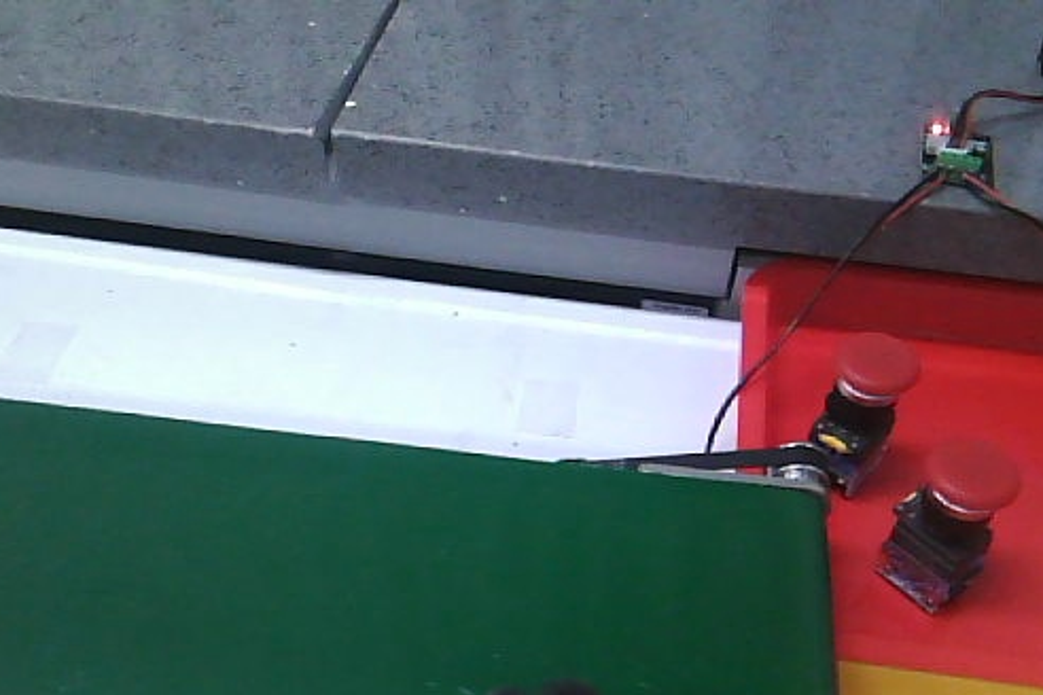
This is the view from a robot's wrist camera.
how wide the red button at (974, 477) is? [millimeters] I'd put it at 36 millimeters.
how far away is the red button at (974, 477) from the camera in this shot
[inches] 17 inches.
